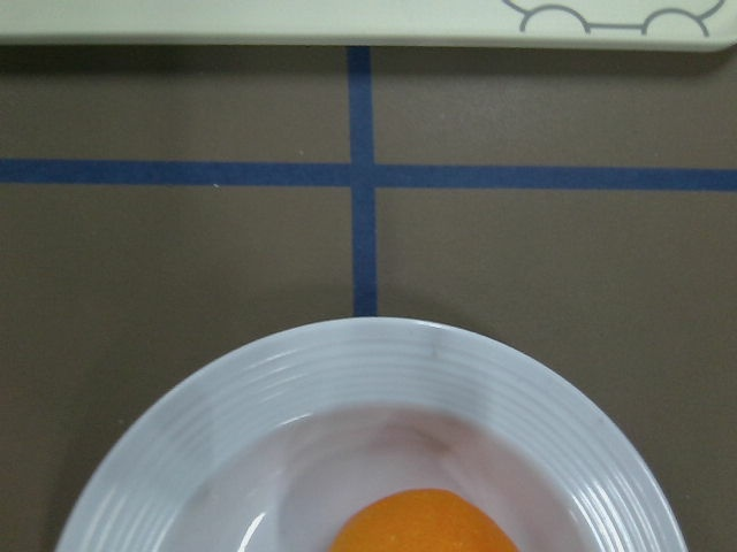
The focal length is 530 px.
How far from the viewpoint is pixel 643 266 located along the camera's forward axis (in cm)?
22.7

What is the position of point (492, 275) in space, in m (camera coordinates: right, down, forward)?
(0.052, -0.001, 0.223)

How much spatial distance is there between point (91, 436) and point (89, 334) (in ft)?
0.129

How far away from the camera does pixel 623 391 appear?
0.221 m

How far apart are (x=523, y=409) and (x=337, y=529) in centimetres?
7.9

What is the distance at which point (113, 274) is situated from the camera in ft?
0.699

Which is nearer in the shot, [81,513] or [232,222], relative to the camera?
[81,513]

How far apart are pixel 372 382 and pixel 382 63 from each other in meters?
0.135

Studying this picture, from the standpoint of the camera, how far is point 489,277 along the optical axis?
0.223m

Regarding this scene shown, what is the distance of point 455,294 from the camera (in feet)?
0.725

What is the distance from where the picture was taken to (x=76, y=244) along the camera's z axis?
0.214 m

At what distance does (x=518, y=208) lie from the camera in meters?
0.226

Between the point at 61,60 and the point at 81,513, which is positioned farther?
the point at 61,60

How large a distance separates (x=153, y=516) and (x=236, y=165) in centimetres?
13.4

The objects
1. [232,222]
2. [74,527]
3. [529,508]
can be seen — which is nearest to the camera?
[74,527]

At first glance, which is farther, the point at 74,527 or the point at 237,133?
the point at 237,133

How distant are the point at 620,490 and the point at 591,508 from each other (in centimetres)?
1.2

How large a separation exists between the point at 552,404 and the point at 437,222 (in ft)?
0.279

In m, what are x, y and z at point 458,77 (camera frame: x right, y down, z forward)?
(0.039, -0.087, 0.230)

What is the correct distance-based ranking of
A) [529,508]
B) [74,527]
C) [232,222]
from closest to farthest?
[74,527] < [529,508] < [232,222]

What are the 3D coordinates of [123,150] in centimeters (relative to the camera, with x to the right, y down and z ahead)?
(-10.0, -5.3, 21.8)

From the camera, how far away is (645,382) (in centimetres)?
22.2

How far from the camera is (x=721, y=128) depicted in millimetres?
236
